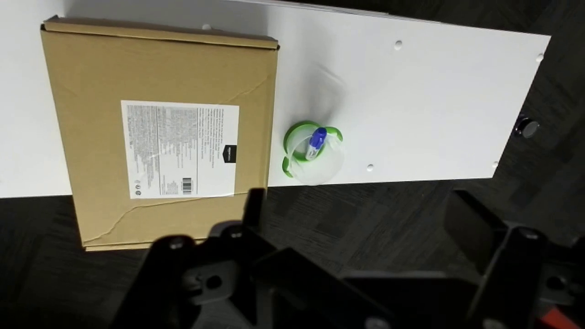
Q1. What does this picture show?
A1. It shows a view from above of a white surface holding a labelled cardboard box and a green-rimmed container, with a dark gripper in the foreground.

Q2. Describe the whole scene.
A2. A flat brown cardboard box with a printed white label rests partly on a white surface, overhanging its edge. Beside it is a clear container with a green rim, with a blue-capped object in it. The floor is dark, and black gripper parts show along the bottom of the view.

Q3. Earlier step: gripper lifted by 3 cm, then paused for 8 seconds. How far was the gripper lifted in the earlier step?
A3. 3 cm

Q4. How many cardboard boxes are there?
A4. There is one cardboard box.

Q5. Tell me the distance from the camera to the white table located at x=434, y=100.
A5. 610 mm

